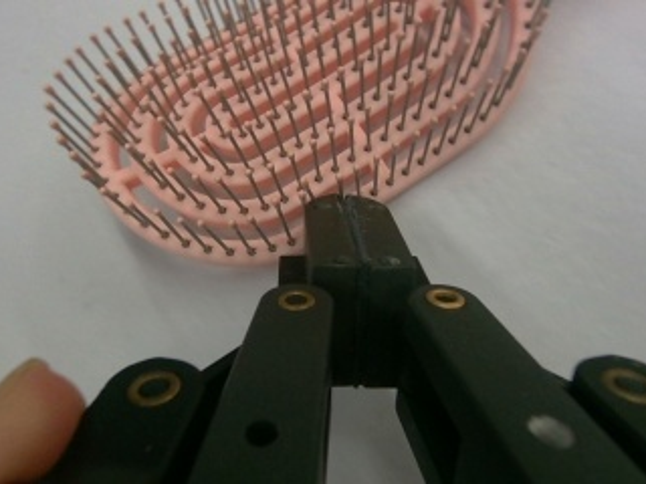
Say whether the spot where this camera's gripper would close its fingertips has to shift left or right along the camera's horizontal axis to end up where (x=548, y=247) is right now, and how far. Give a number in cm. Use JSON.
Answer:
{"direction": "right", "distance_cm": 5.0}

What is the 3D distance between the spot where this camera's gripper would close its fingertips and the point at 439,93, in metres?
0.05

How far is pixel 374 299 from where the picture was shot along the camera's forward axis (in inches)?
3.11

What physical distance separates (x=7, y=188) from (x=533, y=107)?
15.3 centimetres

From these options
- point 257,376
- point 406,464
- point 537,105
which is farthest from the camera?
point 537,105

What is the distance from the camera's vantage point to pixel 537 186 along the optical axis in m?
0.11

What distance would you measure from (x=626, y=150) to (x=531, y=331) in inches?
2.17

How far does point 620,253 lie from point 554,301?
0.02 meters

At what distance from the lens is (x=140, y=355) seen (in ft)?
0.36

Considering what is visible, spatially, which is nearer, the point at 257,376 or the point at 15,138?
the point at 257,376

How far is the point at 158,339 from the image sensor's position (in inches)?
4.35

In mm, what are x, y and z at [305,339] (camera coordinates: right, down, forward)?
(-3, 14, 64)

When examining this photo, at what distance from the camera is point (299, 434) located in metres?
0.05

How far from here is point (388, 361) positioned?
82mm

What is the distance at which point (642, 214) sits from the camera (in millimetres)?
110

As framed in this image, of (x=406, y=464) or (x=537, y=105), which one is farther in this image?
(x=537, y=105)

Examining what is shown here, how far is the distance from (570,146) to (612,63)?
29mm

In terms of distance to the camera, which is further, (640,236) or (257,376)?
(640,236)

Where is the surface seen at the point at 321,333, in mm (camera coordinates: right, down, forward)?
(0, 14, 66)

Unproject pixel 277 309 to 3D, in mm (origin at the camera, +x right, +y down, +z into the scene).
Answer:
(-7, 11, 72)

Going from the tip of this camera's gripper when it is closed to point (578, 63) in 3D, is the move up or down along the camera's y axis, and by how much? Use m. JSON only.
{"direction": "up", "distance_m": 0.056}

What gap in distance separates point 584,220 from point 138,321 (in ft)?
0.38

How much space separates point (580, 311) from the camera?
10.5 cm

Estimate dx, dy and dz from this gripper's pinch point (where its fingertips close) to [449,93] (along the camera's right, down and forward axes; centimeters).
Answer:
(2.7, -4.6, 0.4)

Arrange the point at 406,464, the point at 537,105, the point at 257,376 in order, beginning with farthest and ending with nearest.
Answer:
the point at 537,105, the point at 406,464, the point at 257,376

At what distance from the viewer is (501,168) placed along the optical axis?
11.6 centimetres

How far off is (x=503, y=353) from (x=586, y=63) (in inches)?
4.05
